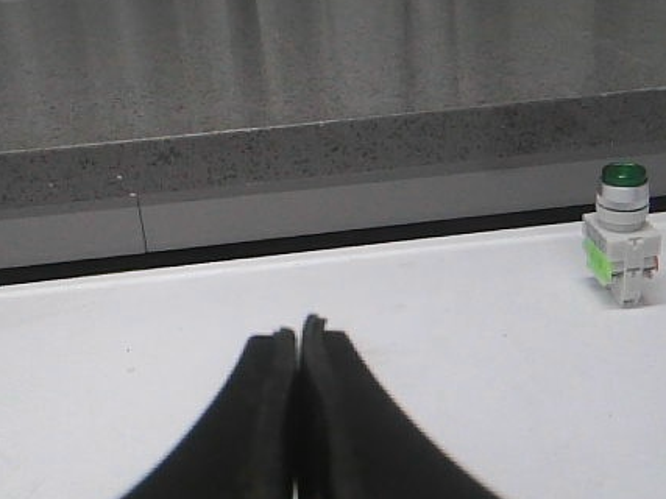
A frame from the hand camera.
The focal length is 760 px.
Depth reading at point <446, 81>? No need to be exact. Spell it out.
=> Fifty-six centimetres.
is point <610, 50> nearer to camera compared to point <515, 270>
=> No.
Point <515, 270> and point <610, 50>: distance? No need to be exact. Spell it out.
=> Twenty-two centimetres.
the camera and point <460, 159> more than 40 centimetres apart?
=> Yes.
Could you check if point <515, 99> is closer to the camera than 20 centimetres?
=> No.
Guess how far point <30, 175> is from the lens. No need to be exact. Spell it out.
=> Forty-nine centimetres.
